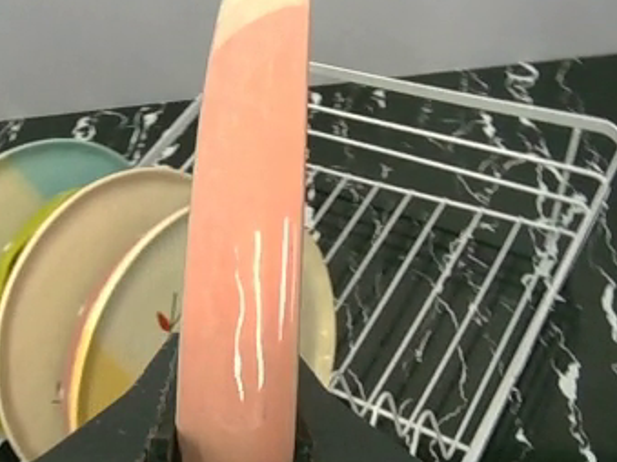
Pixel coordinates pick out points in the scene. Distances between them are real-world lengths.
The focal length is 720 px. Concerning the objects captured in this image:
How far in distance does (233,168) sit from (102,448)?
0.135 feet

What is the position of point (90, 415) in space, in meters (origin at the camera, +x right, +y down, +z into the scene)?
(-0.105, 0.089, 0.330)

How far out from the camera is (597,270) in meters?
0.549

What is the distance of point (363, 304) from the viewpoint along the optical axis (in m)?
0.560

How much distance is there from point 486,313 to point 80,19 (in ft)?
1.557

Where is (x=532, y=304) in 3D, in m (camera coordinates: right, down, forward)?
(0.163, 0.055, 0.539)

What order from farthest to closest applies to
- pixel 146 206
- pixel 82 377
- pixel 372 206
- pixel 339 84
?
pixel 339 84
pixel 372 206
pixel 146 206
pixel 82 377

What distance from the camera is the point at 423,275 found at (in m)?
0.569

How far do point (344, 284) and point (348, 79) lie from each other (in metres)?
0.227

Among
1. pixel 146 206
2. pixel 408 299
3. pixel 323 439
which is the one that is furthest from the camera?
pixel 408 299

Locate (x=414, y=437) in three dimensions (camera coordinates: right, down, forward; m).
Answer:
(0.070, 0.138, 0.479)

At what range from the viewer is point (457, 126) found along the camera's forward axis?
0.673m

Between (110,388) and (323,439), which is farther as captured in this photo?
(110,388)

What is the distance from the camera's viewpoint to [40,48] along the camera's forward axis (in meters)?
0.722

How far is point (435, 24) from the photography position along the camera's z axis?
68.9cm

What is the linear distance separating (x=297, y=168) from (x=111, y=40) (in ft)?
2.200

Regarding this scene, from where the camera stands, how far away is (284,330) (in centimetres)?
9.5

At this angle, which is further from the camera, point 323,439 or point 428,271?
point 428,271

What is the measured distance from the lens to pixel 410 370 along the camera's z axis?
51.7 centimetres

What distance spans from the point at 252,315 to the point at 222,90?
3.3 cm

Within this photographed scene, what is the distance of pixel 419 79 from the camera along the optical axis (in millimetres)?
730

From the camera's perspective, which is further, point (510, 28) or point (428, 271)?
point (510, 28)

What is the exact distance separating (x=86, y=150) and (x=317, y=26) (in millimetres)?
306
